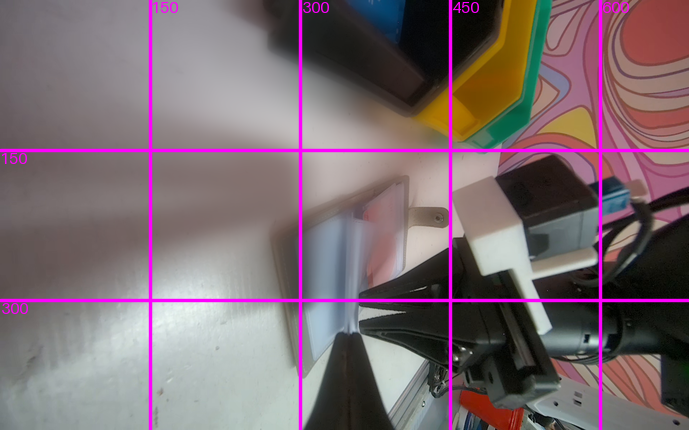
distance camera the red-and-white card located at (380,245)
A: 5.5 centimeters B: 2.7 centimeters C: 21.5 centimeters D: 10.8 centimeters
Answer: C
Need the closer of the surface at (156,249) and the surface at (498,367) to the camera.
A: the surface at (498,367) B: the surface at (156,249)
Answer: B
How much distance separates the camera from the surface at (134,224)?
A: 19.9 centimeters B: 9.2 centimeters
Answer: B
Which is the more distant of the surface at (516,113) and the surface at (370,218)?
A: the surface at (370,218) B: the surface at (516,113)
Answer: B
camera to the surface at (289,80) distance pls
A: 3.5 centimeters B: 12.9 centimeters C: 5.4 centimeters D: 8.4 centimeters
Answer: B
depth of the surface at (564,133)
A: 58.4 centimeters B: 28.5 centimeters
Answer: A
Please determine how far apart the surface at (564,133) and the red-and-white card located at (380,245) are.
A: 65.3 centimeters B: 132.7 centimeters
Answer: A
